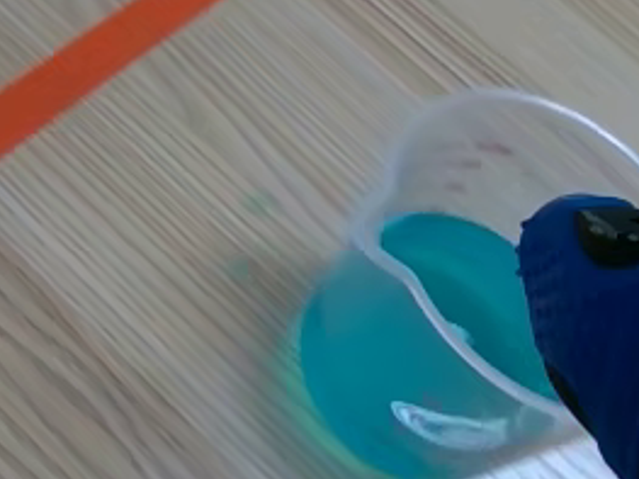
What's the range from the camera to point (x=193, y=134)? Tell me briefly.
Looks like 32 centimetres.
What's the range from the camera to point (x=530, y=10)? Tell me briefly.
Looks like 40 centimetres.
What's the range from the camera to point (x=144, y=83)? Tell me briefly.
Looks like 33 centimetres.
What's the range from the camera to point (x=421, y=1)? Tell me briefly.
Looks like 38 centimetres.
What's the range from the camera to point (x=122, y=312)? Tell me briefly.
Looks like 29 centimetres.
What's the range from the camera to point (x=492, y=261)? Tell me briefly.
Looks like 29 centimetres.
